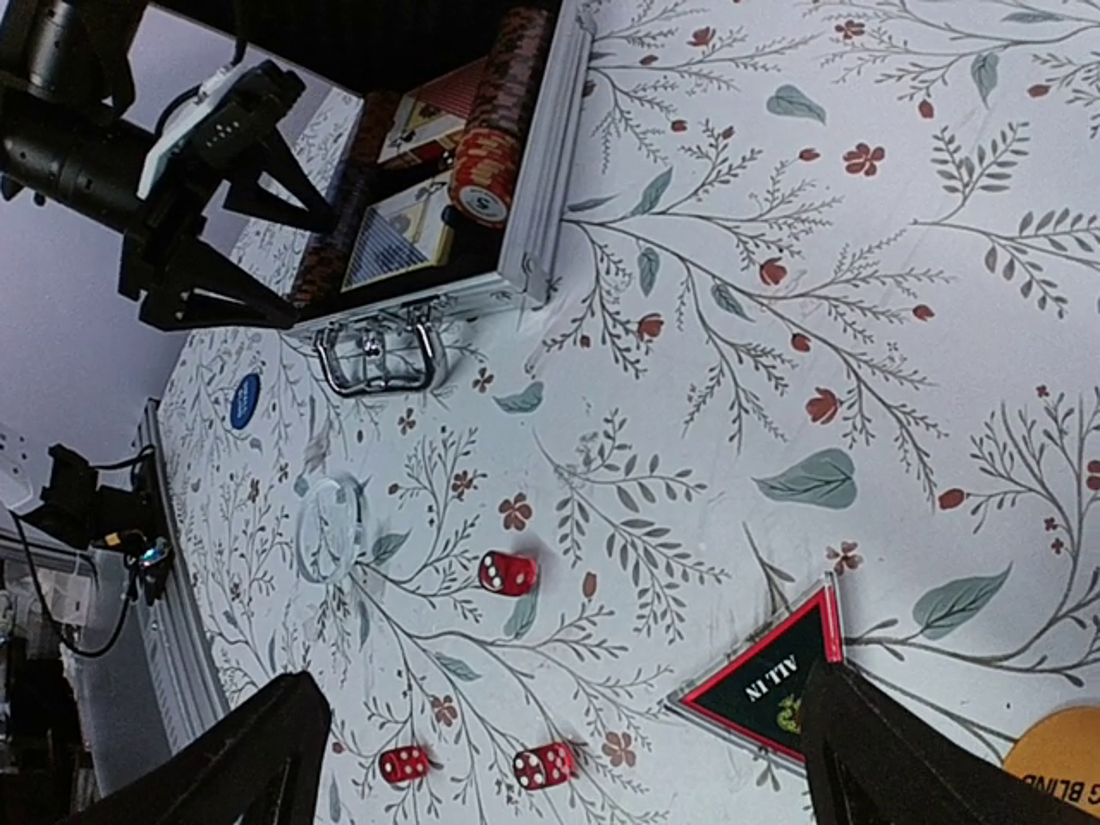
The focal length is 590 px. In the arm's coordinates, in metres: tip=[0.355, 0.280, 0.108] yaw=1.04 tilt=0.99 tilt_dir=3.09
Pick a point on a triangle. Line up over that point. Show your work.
Triangle: at (750, 700)
Going straight down, the gripper lands at: (737, 669)
Offset right in the picture ≈ 0.004 m
Offset up in the picture ≈ -0.010 m
Picture right, in the arm's axes = (cos(yaw), sin(yaw)) = (cos(1.04), sin(1.04)) = (0.506, 0.862)
Picture up, in the arm's axes = (-sin(yaw), cos(yaw)) = (-0.862, 0.506)
Move = offset right × picture right + offset up × picture up = 0.004 × (0.506, 0.862) + (-0.010) × (-0.862, 0.506) = (0.011, -0.002) m
New position = tip + move = (0.355, 0.280) + (0.011, -0.002) = (0.366, 0.278) m
Length of the move = √(0.011² + (-0.002)²) = 0.011 m
Already lined up (within 0.02 m)? 0.011 < 0.02, so yes
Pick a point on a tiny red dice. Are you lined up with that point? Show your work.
Tiny red dice: at (543, 765)
Going straight down, the gripper lands at: (737, 669)
Offset right in the picture ≈ -0.071 m
Offset up in the picture ≈ -0.033 m
Picture right, in the arm's axes = (cos(yaw), sin(yaw)) = (cos(1.04), sin(1.04)) = (0.506, 0.862)
Picture up, in the arm's axes = (-sin(yaw), cos(yaw)) = (-0.862, 0.506)
Move = offset right × picture right + offset up × picture up = -0.071 × (0.506, 0.862) + (-0.033) × (-0.862, 0.506) = (-0.007, -0.078) m
New position = tip + move = (0.355, 0.280) + (-0.007, -0.078) = (0.348, 0.202) m
Length of the move = √((-0.007)² + (-0.078)²) = 0.078 m
Lined up (within 0.02 m)? 0.078 ≥ 0.02, so no
